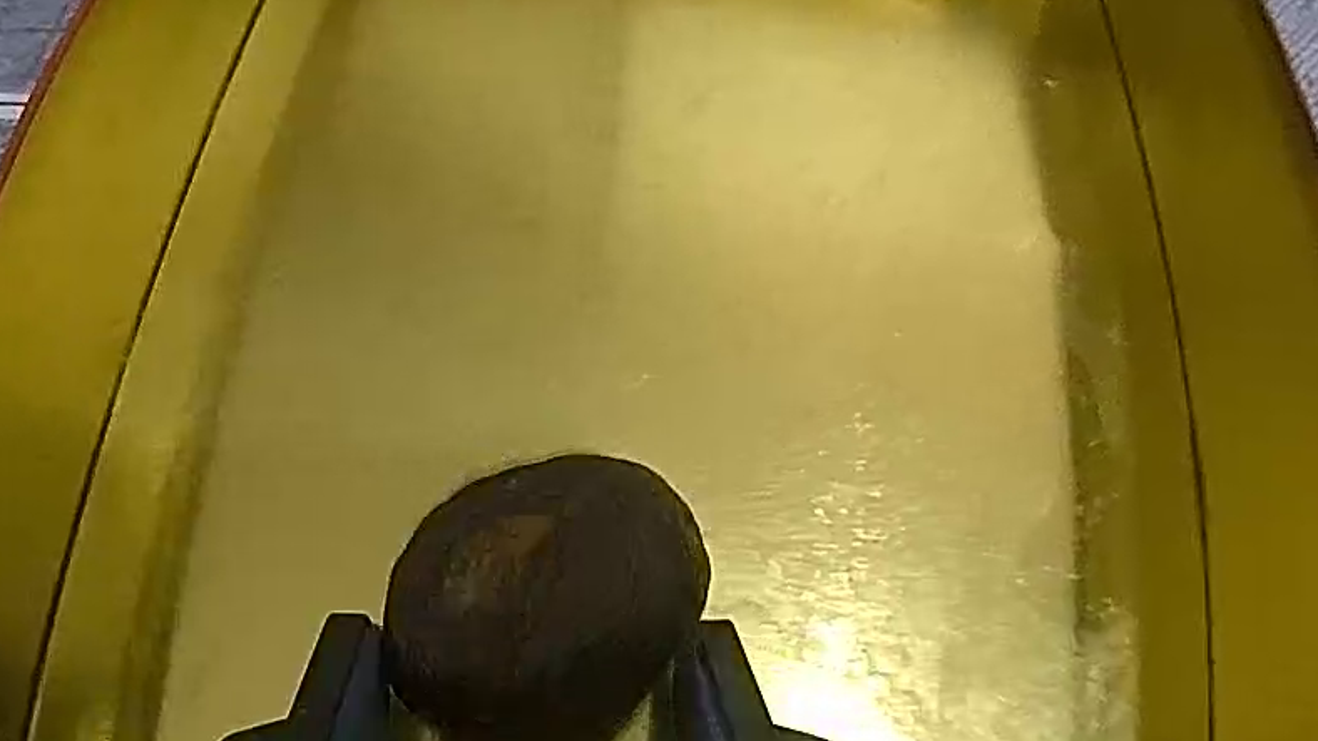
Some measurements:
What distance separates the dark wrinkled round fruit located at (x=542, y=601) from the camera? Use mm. It's about 108 millimeters away.
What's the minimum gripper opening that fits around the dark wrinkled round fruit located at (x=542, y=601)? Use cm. Approximately 3.3 centimeters.
